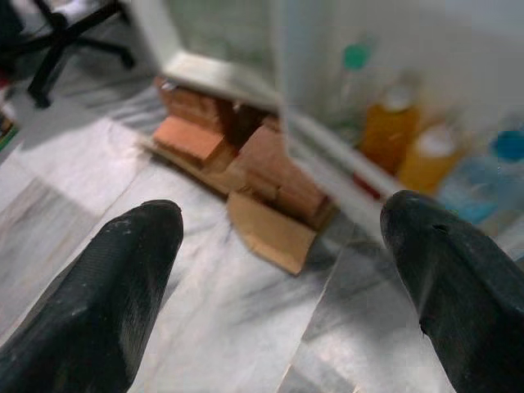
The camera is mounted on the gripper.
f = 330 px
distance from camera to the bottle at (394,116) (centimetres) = 37.2
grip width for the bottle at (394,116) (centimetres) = 6.0
